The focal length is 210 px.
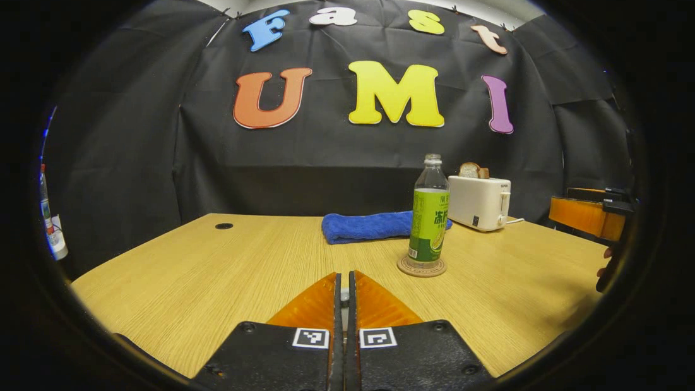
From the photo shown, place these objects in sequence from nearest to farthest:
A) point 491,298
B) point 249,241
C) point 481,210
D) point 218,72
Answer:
point 491,298, point 249,241, point 481,210, point 218,72

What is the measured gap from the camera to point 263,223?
0.544 metres

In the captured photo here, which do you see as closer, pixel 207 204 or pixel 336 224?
pixel 336 224

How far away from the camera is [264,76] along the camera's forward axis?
62.0 centimetres

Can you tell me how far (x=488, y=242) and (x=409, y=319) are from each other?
43.8 centimetres

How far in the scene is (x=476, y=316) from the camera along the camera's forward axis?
158 millimetres

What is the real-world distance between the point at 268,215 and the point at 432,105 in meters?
0.723

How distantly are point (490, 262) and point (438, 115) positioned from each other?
556 millimetres

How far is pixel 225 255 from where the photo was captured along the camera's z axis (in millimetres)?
316

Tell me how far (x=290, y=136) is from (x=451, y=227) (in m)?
0.598

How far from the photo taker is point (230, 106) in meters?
0.615

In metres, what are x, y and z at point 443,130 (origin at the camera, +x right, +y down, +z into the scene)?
(0.333, -0.253, 0.609)

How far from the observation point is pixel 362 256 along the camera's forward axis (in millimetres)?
361

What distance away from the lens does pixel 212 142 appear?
0.611 meters

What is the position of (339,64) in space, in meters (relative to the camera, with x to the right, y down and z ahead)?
(-0.025, -0.558, 0.607)

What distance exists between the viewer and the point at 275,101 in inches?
24.65

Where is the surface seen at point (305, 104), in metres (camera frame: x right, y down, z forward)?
(-0.145, -0.357, 0.623)

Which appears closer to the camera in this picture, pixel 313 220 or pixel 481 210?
pixel 481 210

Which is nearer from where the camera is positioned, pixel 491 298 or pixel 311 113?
pixel 491 298

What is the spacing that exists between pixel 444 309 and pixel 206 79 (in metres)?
1.087

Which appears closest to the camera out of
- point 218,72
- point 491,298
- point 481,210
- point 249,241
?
point 491,298

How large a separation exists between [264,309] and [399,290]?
176 mm

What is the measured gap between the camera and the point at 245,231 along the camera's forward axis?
0.463 m
